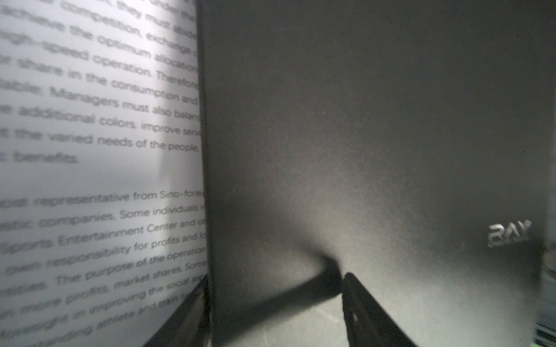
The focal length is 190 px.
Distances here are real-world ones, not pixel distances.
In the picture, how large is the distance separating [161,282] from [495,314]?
0.219 m

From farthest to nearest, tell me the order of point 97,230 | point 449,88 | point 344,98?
point 449,88 > point 344,98 > point 97,230

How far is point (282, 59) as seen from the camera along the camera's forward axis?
0.078 m

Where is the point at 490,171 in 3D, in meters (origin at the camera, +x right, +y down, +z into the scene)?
(0.137, -0.001, 0.125)

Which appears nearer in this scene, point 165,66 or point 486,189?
point 165,66

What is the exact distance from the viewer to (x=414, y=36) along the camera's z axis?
100mm

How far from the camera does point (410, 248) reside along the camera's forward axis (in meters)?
0.108

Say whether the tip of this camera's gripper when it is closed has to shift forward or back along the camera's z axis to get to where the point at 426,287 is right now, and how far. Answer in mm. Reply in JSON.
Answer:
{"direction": "forward", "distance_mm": 20}

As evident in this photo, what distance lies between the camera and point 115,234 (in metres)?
0.071

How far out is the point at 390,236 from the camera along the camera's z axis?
10.4 centimetres

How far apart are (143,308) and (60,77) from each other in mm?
82

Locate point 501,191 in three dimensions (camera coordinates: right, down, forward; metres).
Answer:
(0.150, 0.011, 0.131)

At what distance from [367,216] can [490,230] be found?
4.00 inches

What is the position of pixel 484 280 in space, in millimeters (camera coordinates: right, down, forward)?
(140, 68, 132)

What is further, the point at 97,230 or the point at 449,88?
the point at 449,88

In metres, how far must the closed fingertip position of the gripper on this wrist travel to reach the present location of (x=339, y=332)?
0.040

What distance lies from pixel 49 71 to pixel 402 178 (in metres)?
0.146

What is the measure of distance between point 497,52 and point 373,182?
0.120 metres

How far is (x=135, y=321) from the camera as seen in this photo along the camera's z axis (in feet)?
0.254

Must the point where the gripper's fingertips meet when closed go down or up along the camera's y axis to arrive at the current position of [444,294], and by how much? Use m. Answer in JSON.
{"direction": "down", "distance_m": 0.019}

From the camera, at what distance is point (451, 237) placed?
4.63 inches

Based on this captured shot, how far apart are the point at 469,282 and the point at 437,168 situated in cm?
7.9

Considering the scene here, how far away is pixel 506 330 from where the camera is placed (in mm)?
145

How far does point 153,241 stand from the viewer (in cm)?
7.9

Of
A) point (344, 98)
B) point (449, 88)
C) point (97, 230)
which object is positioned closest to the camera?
point (97, 230)

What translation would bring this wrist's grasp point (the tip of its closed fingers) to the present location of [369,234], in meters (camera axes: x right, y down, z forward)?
(0.048, -0.022, 0.006)

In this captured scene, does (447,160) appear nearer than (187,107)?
No
